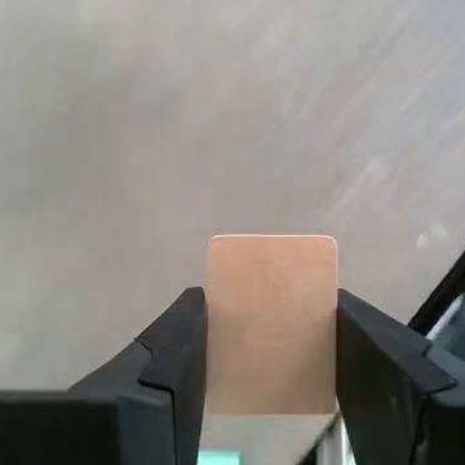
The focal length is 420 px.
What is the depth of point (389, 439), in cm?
6.8
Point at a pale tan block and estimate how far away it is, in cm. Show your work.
Position in the image: (270, 271)
Edge pixels: (271, 235), (271, 412)
Size in the image = 412 - 235 = 177 px
Actual size ≈ 3.9 cm
Distance = focal length · actual size / size in the image = 420 · 3.9 / 177 = 9.3 cm
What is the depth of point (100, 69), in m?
0.119
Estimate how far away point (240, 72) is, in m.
0.136
